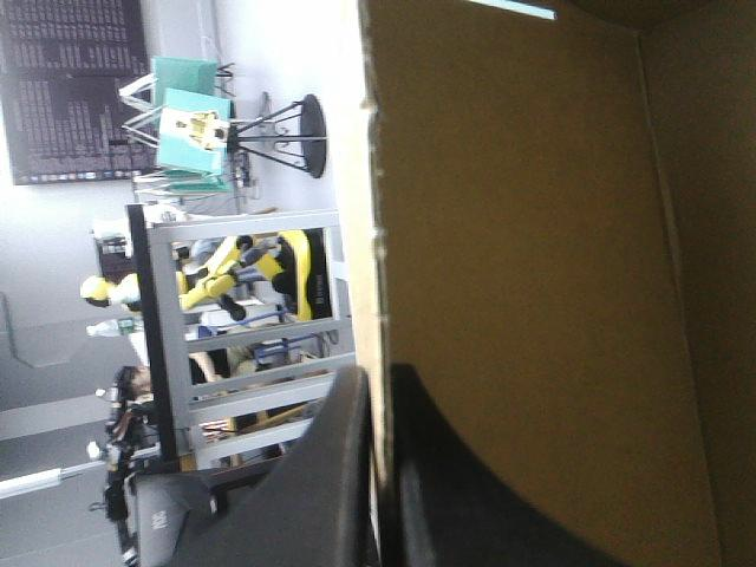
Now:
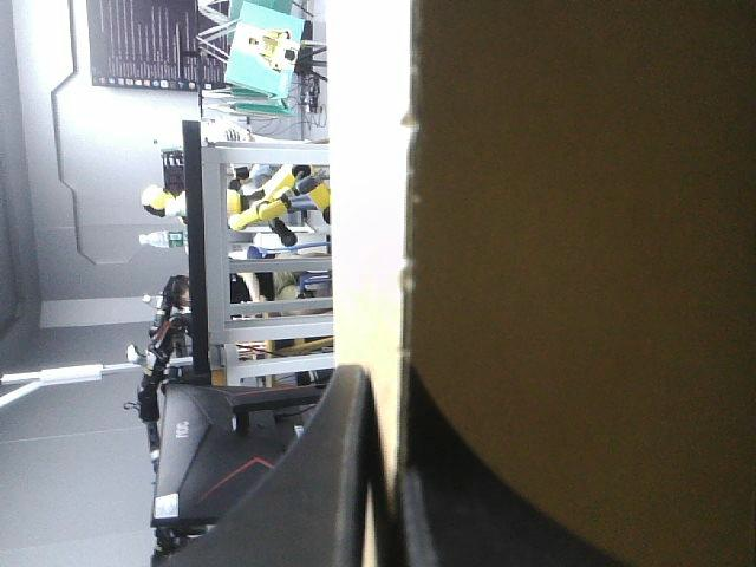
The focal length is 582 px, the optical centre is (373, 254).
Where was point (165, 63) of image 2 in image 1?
[90, 155]
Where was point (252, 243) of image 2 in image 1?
[200, 323]
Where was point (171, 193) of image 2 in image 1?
[112, 281]
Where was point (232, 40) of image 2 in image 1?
[159, 126]
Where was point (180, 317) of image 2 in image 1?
[137, 407]
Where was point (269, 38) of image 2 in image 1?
[197, 120]
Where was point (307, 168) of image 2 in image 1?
[250, 239]
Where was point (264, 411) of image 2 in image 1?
[242, 487]
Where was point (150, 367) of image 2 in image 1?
[114, 462]
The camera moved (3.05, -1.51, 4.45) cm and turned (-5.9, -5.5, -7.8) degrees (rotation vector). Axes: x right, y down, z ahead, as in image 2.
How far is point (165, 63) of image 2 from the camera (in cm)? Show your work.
Same point in image 1: (90, 155)
Lens distortion: small
With the camera's turn undone = (90, 155) rotated by (5.9, 5.5, 7.8) degrees = (169, 64)
Parallax in x = 169 - 165 = 4 px, too small to triangulate
Depth by eye ≈ 543.4 cm
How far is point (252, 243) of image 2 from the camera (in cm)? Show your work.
Same point in image 1: (200, 323)
Lens distortion: small
With the camera's turn undone = (200, 323) rotated by (5.9, 5.5, 7.8) degrees = (256, 242)
Parallax in x = 256 - 252 = 4 px, too small to triangulate
Depth by eye ≈ 364.4 cm
